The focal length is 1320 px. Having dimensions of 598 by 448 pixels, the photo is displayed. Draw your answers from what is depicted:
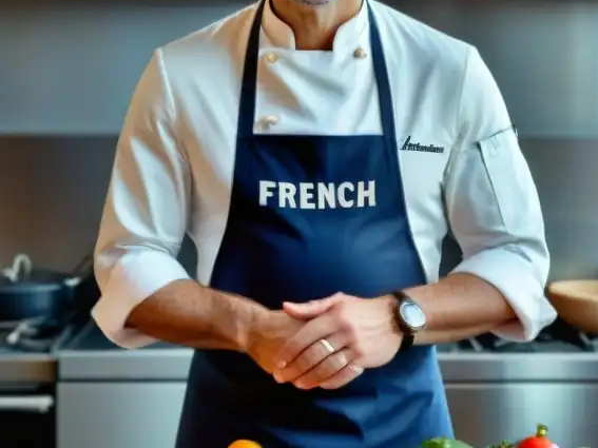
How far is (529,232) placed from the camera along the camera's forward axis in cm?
206

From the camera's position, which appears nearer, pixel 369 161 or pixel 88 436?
pixel 369 161

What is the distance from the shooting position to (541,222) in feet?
6.75

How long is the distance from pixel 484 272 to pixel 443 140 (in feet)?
0.78

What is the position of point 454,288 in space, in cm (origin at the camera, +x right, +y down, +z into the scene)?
(23, 10, 196)

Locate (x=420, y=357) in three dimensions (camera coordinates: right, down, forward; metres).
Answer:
(0.20, 0.22, 2.21)

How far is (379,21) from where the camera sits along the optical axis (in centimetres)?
216

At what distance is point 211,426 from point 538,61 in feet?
6.06

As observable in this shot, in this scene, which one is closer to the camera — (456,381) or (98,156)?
(456,381)

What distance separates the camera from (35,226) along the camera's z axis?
370 centimetres

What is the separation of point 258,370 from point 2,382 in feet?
3.51

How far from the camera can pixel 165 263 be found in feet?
6.56

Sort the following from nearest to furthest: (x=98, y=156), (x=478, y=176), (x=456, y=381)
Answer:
1. (x=478, y=176)
2. (x=456, y=381)
3. (x=98, y=156)

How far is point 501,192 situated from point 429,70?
24cm

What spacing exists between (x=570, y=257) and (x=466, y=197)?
1.59m

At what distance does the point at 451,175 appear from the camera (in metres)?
2.13

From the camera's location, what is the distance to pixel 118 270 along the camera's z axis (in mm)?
1985

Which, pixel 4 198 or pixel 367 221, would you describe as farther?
pixel 4 198

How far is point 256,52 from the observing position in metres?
2.14

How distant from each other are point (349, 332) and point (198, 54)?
581 millimetres

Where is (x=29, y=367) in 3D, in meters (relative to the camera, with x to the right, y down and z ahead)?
(-0.60, 0.32, 3.00)

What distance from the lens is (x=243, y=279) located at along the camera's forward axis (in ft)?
6.98

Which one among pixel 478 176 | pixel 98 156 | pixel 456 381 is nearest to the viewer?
pixel 478 176
